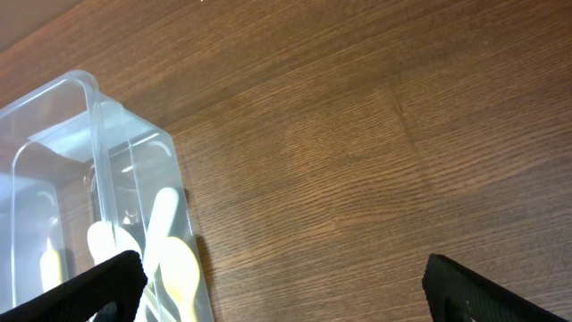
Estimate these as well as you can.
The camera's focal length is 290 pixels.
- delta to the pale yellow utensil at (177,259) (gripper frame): left: 0.087 meters, down: 0.101 meters, forward: 0.109 meters
